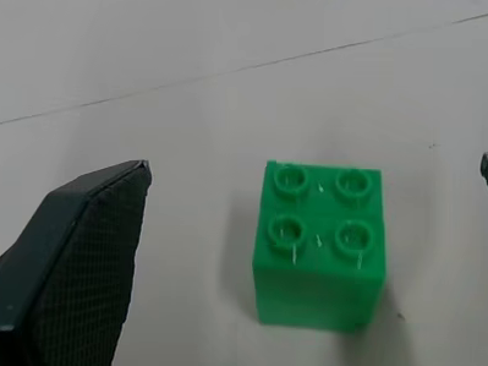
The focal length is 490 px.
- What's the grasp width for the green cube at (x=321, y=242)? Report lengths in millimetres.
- 32 mm
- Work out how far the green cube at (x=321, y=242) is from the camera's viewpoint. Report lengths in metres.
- 0.122 m
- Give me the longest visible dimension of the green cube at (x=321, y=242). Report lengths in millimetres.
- 49 mm
